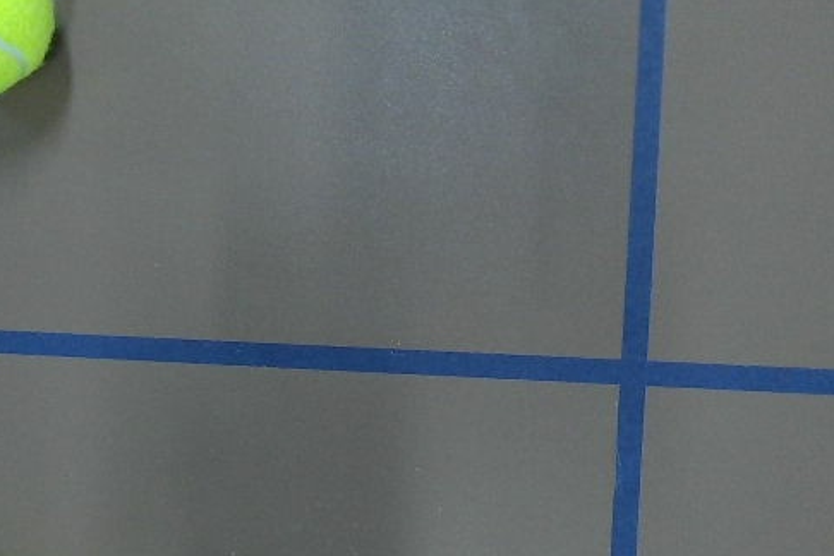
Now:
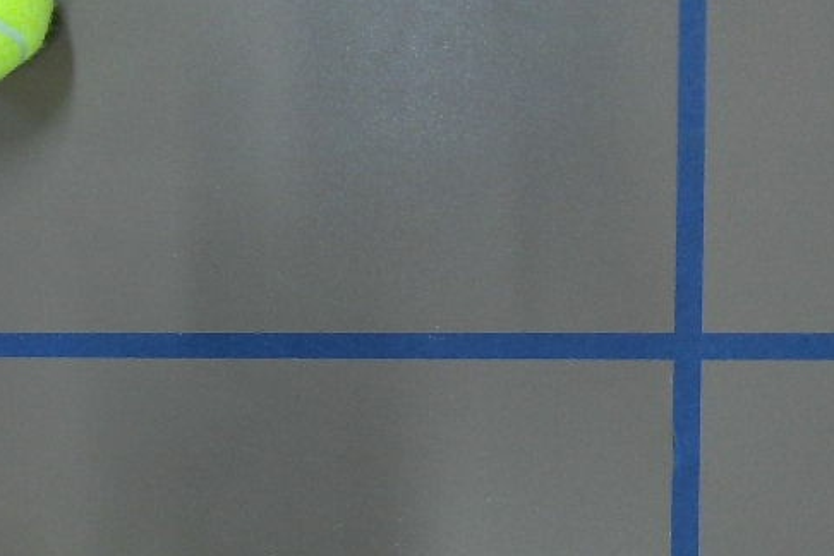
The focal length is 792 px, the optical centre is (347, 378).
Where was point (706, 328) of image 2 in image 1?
[650, 356]
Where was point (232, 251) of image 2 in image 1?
[210, 263]
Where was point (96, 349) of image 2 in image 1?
[78, 349]
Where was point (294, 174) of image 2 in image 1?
[272, 193]
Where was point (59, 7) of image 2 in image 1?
[59, 28]
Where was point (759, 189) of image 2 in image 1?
[706, 228]
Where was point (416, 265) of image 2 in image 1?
[382, 284]
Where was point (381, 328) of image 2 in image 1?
[347, 342]
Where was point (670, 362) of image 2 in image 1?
[616, 387]
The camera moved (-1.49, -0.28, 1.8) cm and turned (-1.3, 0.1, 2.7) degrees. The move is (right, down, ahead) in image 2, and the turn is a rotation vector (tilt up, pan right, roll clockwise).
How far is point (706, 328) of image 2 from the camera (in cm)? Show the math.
Match in image 1: (650, 356)
Lens distortion: small
Without the rotation = (650, 356) rotated by (1.3, -0.1, -2.7) degrees = (647, 324)
Parallax in x = 647 - 706 = -59 px
Pixels from centre = 647 - 347 = 300 px
Depth = (focal length * move right - pixels from centre * move ahead) / parallax = (792 * (-1.49) - 300 * 1.8) / (-59) = (-1180.08 - 540) / (-59) = -1720.08 / (-59) = 29.2 cm
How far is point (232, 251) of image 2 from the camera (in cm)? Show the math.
Match in image 1: (210, 263)
Lens distortion: small
Without the rotation = (210, 263) rotated by (1.3, -0.1, -2.7) degrees = (202, 251)
Parallax in x = 202 - 232 = -30 px
Pixels from centre = 202 - 347 = -145 px
Depth = (focal length * move right - pixels from centre * move ahead) / parallax = (792 * (-1.49) - (-145) * 1.8) / (-30) = (-1180.08 - (-261)) / (-30) = -919.08 / (-30) = 30.6 cm
